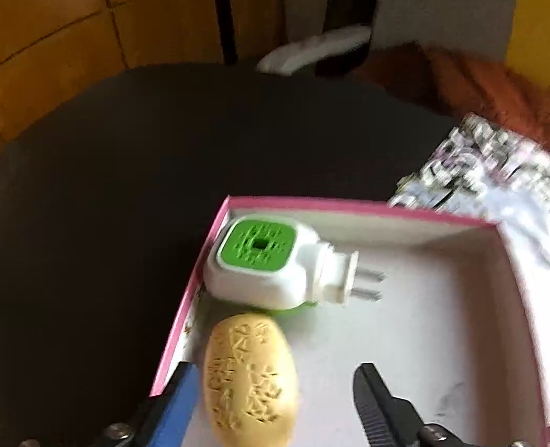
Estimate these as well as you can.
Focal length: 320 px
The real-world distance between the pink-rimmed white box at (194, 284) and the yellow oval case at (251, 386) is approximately 65 millimeters.
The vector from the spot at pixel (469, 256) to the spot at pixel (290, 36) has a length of 1364 millimeters.
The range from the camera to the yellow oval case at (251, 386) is 123 millimeters.
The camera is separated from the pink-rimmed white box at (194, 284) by 166 millimeters.
